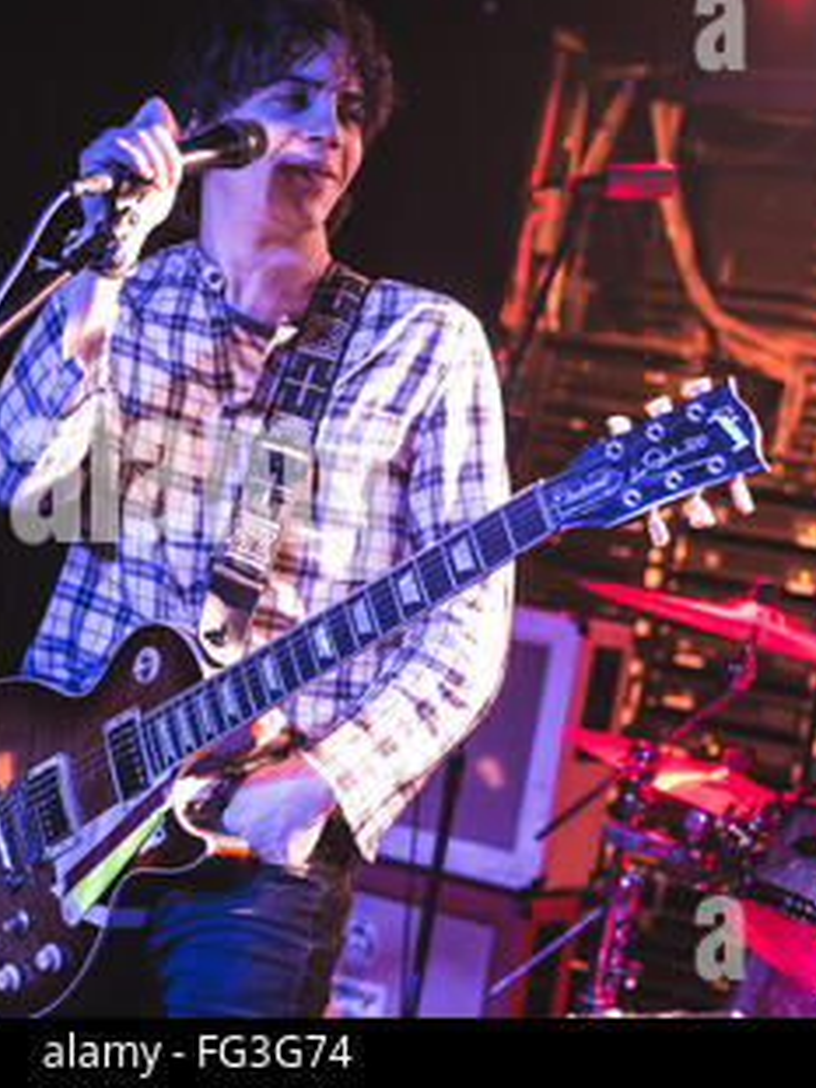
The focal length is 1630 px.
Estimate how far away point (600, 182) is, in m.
4.17
